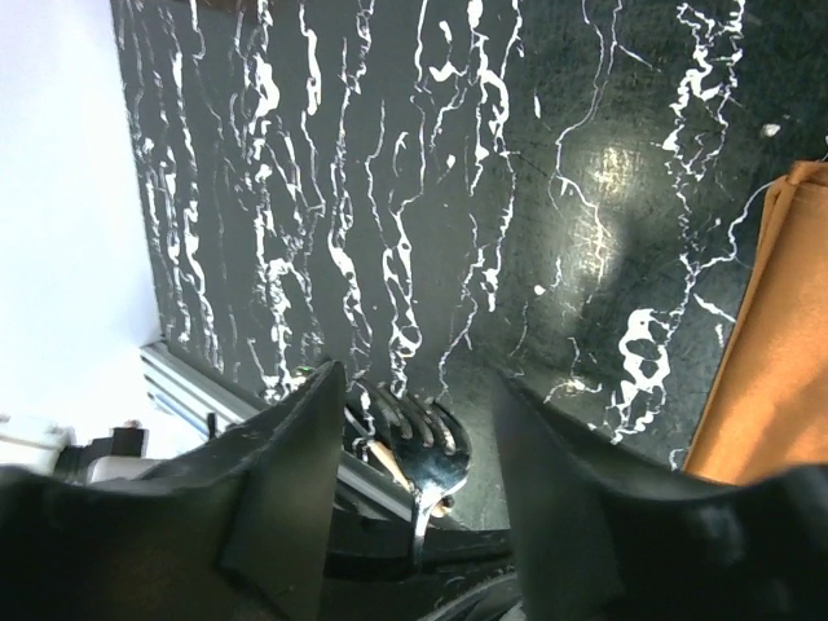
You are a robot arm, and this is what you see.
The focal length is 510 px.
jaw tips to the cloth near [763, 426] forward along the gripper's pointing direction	0.016 m.
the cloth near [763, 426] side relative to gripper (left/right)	Right.
